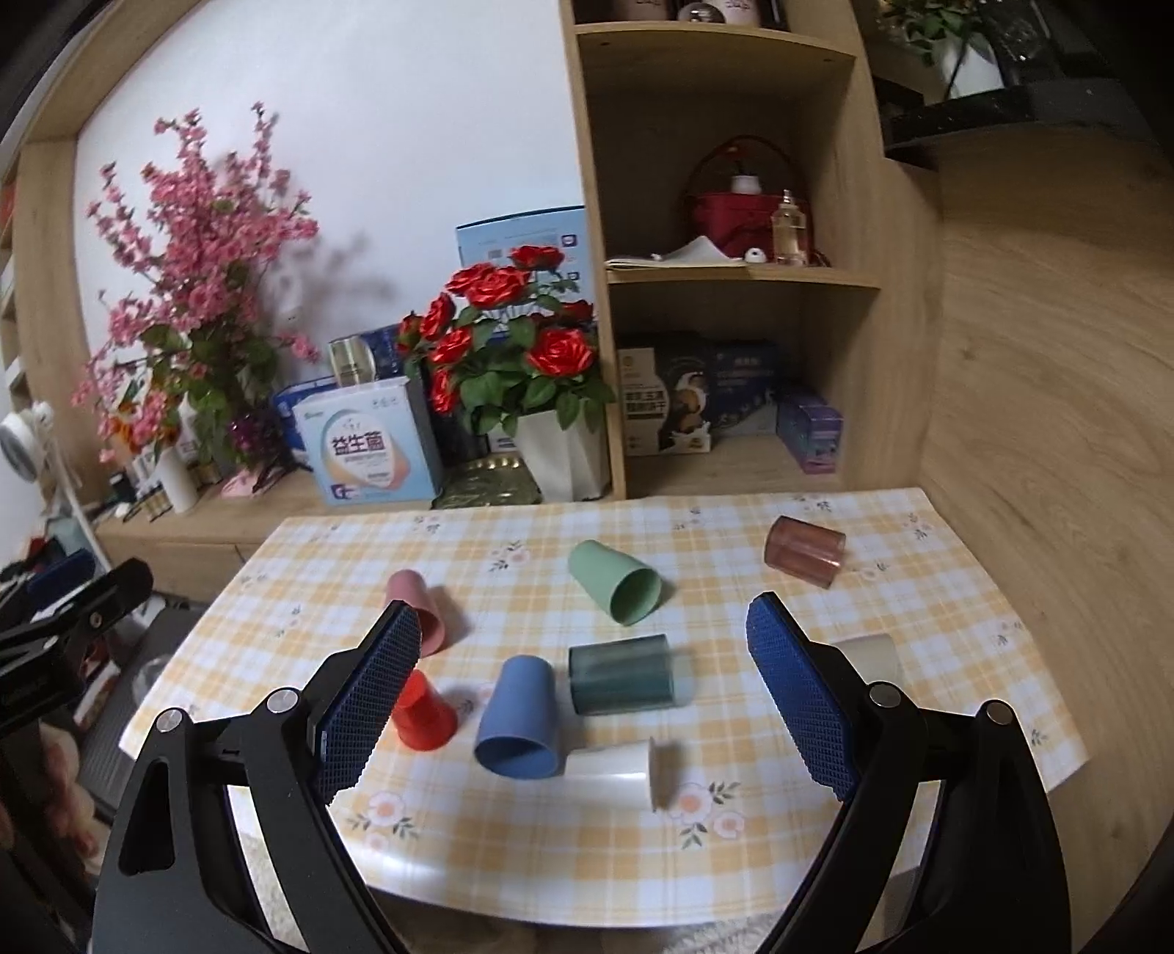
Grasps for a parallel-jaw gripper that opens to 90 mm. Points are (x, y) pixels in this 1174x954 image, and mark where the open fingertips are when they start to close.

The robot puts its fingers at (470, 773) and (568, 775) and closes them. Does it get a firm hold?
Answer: No

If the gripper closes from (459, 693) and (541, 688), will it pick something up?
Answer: No

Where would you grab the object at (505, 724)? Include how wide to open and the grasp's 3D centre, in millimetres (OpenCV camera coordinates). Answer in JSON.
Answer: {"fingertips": [[482, 706], [572, 716]], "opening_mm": 83, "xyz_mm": [-47, 198, 364]}

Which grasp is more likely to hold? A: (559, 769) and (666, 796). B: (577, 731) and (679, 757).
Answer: A

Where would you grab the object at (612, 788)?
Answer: [[554, 787], [668, 771]]

